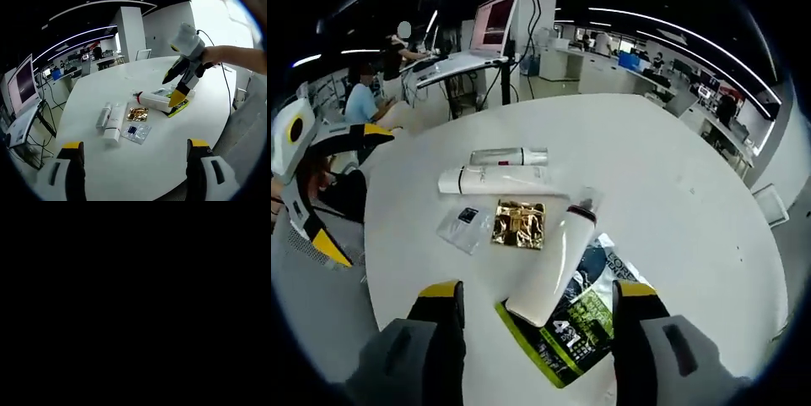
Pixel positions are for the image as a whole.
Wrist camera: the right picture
[INFO] grip width for the bottle @ (550, 267): 3.8 cm.
[INFO] the bottle @ (550, 267) depth (from camera): 15.6 cm.
